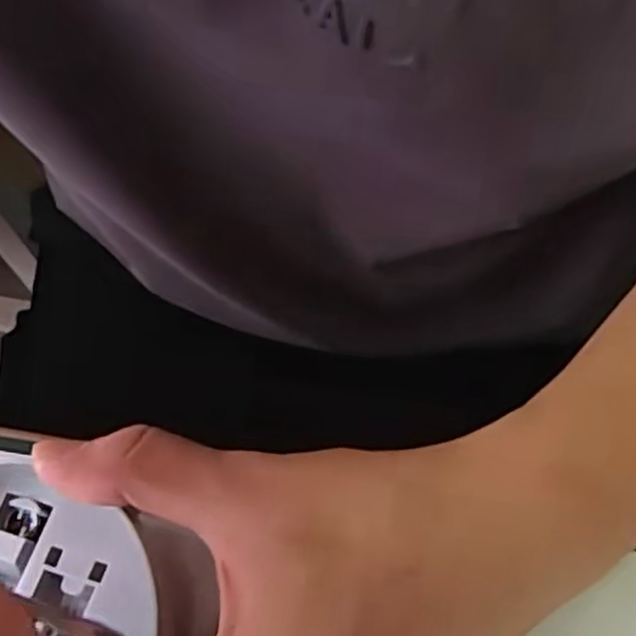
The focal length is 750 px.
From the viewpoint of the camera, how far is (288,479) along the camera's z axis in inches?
7.21

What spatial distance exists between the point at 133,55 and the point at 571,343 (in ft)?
0.81

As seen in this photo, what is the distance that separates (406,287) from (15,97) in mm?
179

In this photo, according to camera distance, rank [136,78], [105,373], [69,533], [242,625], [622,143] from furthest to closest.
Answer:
[105,373]
[136,78]
[622,143]
[69,533]
[242,625]

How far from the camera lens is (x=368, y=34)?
22.4cm

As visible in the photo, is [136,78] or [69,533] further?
[136,78]

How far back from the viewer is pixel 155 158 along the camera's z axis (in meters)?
0.31

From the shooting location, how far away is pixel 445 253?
354 mm

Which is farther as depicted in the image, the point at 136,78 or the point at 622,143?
the point at 136,78

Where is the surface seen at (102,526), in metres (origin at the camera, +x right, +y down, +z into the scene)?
(-0.063, 0.061, 0.208)

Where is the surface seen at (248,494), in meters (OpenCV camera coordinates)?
(-0.018, 0.045, 0.182)

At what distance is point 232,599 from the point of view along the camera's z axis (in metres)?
0.17

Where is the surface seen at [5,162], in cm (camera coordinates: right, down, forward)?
(-26.2, -12.3, 65.9)

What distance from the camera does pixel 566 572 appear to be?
0.19 meters

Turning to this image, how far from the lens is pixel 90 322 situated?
41.5 cm

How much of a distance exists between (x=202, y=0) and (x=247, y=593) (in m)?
0.17

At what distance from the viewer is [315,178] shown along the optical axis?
0.32m

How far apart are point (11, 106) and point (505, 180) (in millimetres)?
179

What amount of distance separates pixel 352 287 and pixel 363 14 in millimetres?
152

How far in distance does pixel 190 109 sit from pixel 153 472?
16.5 cm

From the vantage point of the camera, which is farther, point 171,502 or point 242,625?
point 171,502

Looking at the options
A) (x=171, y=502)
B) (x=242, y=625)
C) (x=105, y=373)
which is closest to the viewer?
(x=242, y=625)

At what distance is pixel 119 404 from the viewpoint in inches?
15.84
